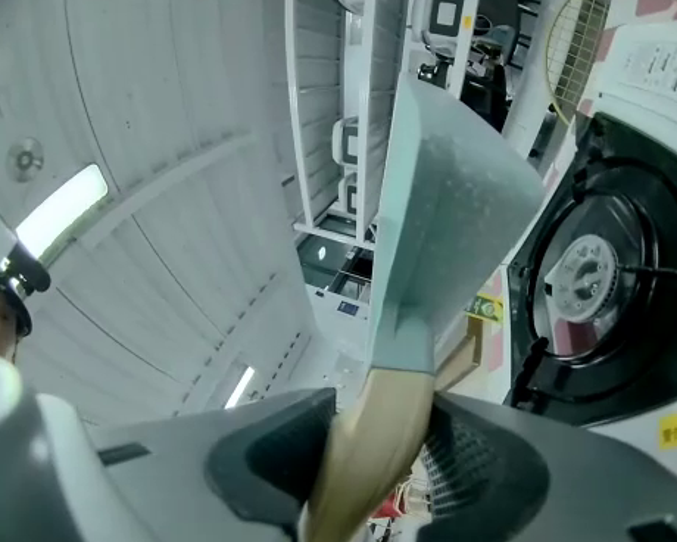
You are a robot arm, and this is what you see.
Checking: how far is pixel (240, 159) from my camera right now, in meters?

2.217

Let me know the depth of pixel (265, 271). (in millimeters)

3222

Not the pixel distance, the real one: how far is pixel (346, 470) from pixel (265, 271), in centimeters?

332.8

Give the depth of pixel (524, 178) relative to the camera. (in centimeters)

5.1

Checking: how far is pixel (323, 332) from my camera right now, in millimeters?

4903

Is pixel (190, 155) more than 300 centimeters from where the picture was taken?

No

